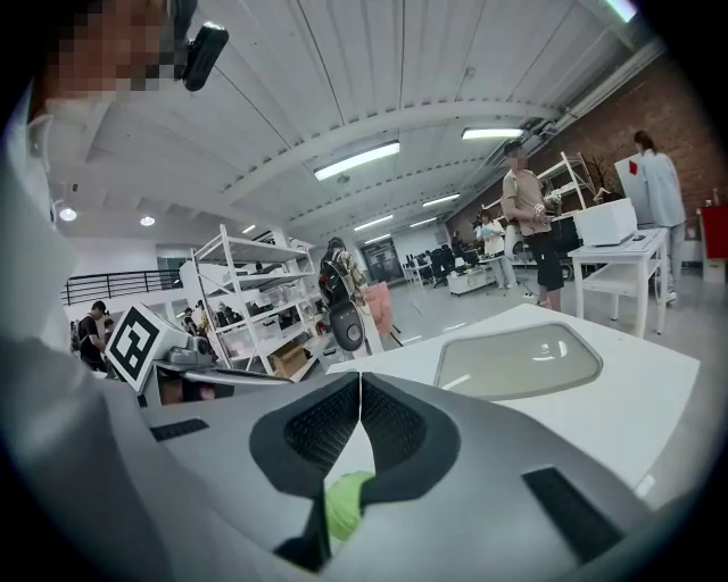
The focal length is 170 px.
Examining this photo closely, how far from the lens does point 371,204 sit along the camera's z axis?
445.0 centimetres

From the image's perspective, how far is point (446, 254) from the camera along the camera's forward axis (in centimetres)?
487.2

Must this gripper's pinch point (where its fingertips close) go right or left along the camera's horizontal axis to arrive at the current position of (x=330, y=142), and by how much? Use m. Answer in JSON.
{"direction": "left", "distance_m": 0.406}

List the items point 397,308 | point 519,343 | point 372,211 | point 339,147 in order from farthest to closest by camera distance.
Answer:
point 372,211 → point 397,308 → point 339,147 → point 519,343

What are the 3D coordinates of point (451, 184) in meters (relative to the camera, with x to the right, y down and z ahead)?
(2.620, -3.110, 4.384)

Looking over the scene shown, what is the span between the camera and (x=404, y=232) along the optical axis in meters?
5.40

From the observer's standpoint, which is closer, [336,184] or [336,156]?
[336,156]

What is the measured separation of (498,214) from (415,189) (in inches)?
99.46

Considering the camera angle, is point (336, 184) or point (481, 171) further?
point (481, 171)

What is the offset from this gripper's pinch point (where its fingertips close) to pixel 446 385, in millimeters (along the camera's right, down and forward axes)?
(194, 168, 231)

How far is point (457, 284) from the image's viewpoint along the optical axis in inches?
138.87

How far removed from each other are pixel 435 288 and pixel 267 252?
4.63 m

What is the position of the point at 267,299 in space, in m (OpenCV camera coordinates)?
(-1.314, 0.154, 2.191)

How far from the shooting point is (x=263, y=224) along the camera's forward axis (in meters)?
2.98

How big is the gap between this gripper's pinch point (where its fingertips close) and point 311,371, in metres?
2.59

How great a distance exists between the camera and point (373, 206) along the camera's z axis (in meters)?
4.67

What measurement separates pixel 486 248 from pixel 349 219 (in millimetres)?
3826

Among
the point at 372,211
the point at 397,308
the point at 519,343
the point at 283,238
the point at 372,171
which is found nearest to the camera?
the point at 519,343

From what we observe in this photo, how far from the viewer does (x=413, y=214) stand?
517.9 cm

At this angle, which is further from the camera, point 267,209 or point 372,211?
point 372,211

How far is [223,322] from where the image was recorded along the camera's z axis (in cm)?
412.5

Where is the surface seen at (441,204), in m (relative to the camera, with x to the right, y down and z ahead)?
(2.601, -2.803, 5.101)

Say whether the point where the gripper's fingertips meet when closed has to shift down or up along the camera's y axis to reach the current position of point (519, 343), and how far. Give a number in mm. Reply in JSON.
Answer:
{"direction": "down", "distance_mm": 94}

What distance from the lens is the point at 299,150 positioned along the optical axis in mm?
1785

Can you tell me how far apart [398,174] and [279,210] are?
2.69m

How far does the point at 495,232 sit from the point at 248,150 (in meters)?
4.02

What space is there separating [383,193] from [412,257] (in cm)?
223.3
